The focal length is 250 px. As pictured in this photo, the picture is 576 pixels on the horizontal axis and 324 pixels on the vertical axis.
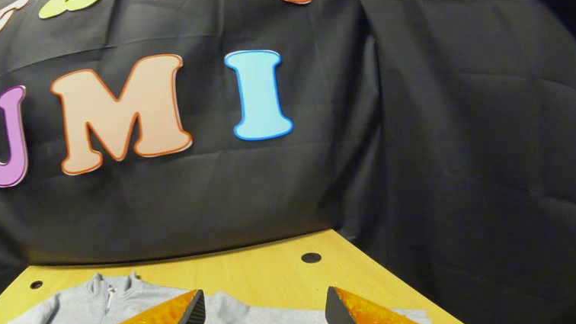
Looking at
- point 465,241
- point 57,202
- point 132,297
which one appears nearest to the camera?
point 132,297

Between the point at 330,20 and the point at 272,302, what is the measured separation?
1084 mm

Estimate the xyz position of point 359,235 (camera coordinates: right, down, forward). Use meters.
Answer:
(0.281, 0.314, 0.877)

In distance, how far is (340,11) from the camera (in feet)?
2.792

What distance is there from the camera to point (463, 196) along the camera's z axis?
0.642 m

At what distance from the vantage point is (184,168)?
59.7 cm

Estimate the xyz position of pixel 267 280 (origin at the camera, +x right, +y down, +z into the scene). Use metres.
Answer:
(-0.045, 0.315, 0.510)

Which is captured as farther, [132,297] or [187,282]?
[187,282]

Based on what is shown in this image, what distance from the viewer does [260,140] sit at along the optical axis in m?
0.685

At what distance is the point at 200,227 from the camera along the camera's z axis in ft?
2.017

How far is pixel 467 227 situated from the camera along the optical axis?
622mm

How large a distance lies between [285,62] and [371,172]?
533mm

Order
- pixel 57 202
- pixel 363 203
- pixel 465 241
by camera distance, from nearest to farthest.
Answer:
pixel 57 202
pixel 465 241
pixel 363 203

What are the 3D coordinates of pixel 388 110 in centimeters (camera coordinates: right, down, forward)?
(39.2, -23.2, 87.9)

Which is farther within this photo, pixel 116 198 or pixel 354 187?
pixel 354 187

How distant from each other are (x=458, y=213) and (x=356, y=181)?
395 millimetres

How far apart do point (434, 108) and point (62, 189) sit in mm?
1164

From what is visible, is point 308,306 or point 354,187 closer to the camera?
point 308,306

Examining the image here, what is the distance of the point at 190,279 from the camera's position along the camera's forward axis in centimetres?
49.9

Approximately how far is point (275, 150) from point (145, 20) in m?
0.614

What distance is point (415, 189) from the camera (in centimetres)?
81.9

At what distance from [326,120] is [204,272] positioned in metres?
0.624

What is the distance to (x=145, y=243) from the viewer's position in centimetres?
55.4
